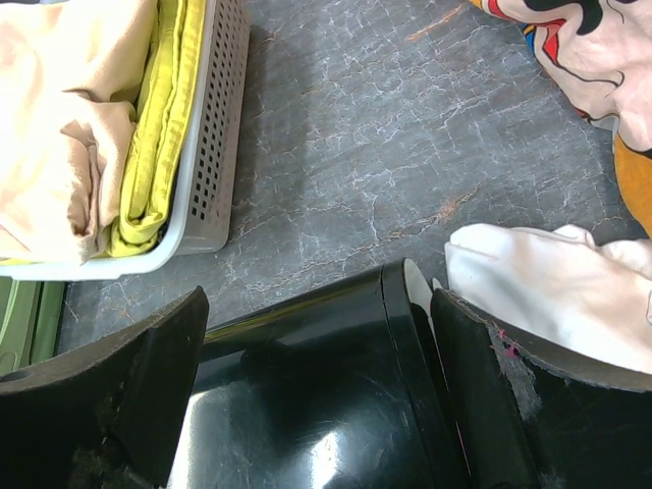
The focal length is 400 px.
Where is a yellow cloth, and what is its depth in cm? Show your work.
Location: (175, 50)
Edge pixels: (137, 123), (184, 133)
Size in the image = sqrt((184 - 137)**2 + (133 - 123)**2) = 48 px
Real size ~ 3.3 cm
Depth = focal length * real size / size in the image = 400 * 3.3 / 48 = 27.5 cm
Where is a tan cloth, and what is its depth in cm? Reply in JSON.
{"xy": [73, 56], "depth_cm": 36.6}
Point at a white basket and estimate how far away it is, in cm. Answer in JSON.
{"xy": [200, 213], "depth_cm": 32.1}
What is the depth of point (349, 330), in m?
0.146
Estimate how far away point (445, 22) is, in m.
0.348
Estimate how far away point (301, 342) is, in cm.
15.3
